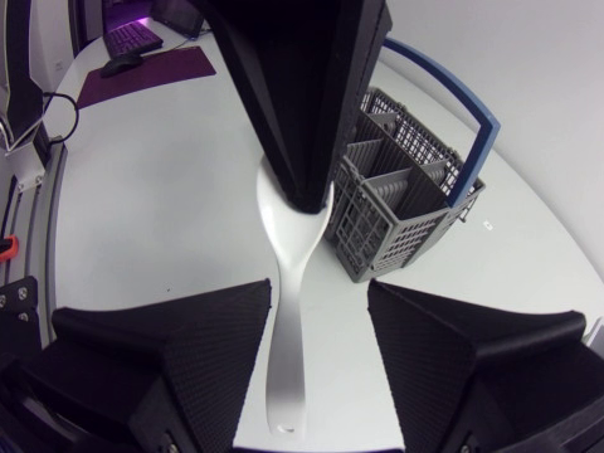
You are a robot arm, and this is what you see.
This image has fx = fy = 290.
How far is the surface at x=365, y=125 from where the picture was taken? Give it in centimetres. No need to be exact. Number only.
32

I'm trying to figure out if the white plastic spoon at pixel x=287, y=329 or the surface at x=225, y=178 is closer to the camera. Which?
white plastic spoon at pixel x=287, y=329

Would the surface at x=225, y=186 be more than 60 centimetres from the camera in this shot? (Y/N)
N

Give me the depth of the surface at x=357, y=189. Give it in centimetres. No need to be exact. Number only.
24

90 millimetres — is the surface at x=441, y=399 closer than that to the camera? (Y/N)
Y

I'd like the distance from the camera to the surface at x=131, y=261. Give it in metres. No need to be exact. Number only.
0.28

